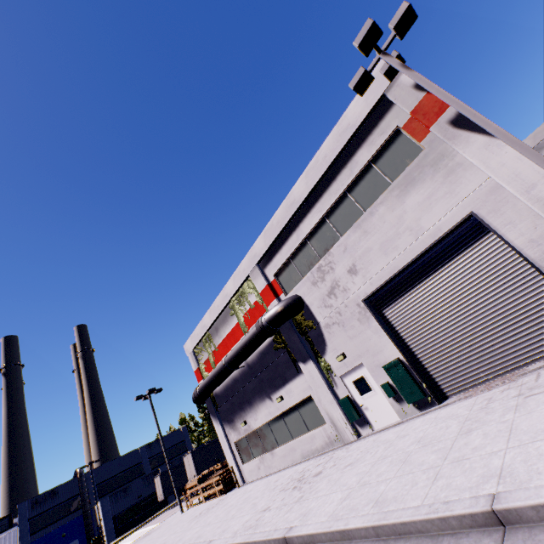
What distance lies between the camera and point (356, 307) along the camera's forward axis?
11.8 meters

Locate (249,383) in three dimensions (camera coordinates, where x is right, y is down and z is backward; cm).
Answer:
(-145, 720, -1753)

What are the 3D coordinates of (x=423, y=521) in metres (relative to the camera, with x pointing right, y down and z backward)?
(2.33, 3.83, -4.17)

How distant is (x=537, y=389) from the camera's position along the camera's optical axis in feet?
20.1

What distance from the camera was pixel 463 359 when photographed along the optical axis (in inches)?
369

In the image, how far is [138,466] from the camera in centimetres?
4747

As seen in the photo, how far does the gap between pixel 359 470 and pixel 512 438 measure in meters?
4.33

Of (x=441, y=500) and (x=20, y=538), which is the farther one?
(x=20, y=538)

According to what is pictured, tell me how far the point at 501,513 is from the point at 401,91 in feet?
38.5

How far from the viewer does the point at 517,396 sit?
21.0ft

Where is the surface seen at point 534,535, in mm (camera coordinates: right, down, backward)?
(3026, 3036, -3139)

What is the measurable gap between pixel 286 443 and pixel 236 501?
3608mm

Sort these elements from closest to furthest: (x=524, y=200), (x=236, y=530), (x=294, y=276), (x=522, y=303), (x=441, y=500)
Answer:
(x=441, y=500) → (x=524, y=200) → (x=522, y=303) → (x=236, y=530) → (x=294, y=276)

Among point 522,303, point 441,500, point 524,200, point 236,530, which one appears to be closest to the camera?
point 441,500

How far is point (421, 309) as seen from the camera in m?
10.3

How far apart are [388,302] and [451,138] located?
6133 mm

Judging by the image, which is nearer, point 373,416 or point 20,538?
point 373,416

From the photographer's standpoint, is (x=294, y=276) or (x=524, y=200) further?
(x=294, y=276)

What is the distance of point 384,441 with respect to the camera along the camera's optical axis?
354 inches

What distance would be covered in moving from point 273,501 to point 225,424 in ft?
35.5

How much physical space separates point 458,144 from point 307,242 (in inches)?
277

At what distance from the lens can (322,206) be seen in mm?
12844

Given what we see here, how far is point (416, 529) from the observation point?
14.0ft
